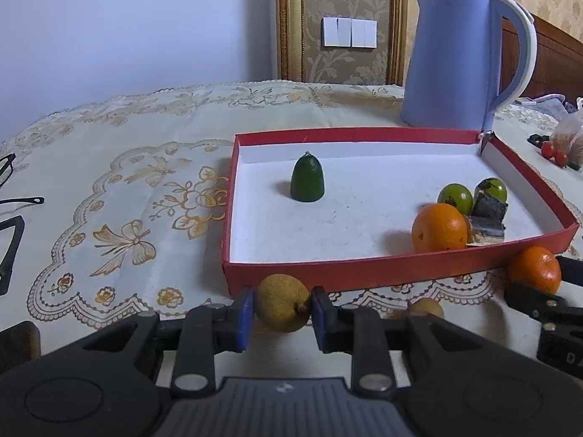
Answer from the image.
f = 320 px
Q1. 50 mm wide hole, the green cone-shaped fruit at (308, 179) pass or not
Yes or no?
A1. Yes

Q2. Quick one: depth of the blue kettle at (462, 55)? In mm, please. Leave out the unit.
A2. 329

Q3. I need the length of the green cone-shaped fruit at (308, 179). In mm, please. Leave out the unit.
A3. 45

Q4. Estimate the distance that separates the small yellow-brown fruit at (283, 304) and the green cone-shaped fruit at (308, 179). In mm, please. Leave out the unit.
A4. 154

